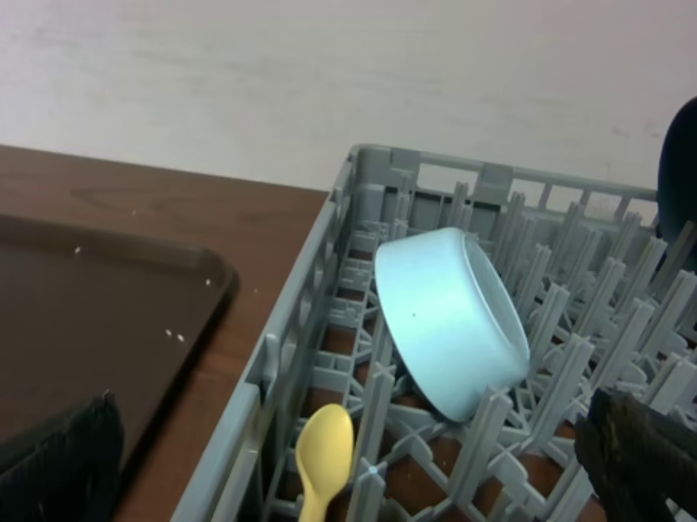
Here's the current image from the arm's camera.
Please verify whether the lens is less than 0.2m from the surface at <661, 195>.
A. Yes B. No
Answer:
B.
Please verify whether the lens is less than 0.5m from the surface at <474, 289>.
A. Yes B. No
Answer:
A.
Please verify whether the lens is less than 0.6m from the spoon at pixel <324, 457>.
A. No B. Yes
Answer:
B.
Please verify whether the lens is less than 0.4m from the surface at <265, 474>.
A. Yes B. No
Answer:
A.
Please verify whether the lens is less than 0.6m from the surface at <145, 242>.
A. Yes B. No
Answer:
A.
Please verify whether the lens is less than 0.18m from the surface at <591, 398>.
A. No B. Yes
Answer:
A.
